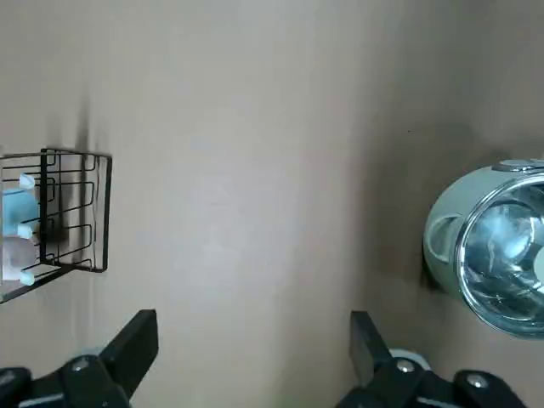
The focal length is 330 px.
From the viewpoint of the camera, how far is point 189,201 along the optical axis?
617 mm

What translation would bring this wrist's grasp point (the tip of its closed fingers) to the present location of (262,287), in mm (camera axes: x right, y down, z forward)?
(-13, 101, 476)

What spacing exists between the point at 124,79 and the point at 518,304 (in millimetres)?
773

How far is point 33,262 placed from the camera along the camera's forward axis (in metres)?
0.564

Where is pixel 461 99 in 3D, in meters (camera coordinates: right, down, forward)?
(0.318, -0.185, 0.554)

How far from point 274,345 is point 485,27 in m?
0.673

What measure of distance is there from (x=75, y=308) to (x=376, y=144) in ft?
2.213

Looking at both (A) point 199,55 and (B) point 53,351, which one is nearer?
(A) point 199,55

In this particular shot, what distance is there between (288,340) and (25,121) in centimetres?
65.3

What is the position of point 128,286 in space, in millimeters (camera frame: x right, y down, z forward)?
(-288, 155, 653)

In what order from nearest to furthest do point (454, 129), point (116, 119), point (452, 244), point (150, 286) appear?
point (452, 244)
point (454, 129)
point (116, 119)
point (150, 286)

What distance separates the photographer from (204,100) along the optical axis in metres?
0.587

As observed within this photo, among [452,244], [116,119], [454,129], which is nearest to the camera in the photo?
[452,244]

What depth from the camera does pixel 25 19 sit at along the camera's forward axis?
1.938 feet

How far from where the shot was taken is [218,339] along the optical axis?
655mm

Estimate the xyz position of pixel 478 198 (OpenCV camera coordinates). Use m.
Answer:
(0.290, -0.015, 0.462)

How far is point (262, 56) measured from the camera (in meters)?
0.569

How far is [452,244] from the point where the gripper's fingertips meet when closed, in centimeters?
41.0

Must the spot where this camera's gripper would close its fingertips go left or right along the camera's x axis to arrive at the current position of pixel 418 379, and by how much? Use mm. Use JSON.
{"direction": "right", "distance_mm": 48}

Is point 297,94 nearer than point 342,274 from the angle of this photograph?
Yes

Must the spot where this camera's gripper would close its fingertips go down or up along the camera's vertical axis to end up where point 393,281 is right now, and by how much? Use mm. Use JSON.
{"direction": "down", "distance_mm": 85}

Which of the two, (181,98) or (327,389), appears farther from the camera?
(327,389)

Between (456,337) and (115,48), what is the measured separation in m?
0.825

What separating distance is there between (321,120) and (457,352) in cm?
50.6

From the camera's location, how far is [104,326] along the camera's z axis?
671 millimetres

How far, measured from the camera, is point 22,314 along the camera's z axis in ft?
2.235

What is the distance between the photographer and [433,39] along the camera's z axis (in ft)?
1.785
